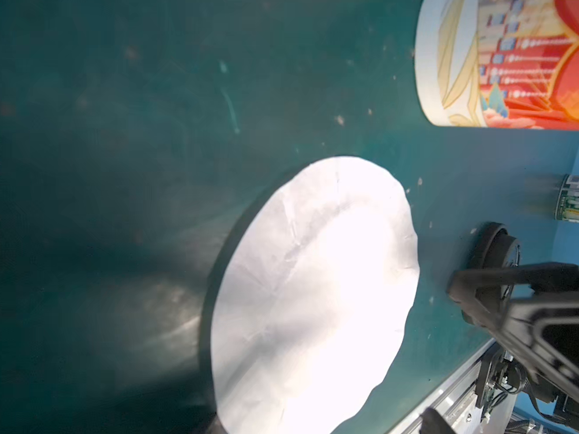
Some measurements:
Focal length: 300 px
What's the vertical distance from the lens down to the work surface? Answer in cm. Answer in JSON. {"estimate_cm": 7.6}
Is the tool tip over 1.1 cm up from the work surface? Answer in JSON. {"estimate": true}
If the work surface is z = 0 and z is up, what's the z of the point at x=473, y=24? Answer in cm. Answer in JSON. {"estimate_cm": 2.3}
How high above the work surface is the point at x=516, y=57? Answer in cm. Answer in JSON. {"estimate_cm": 3.9}
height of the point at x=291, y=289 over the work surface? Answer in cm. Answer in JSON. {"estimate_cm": 0.0}
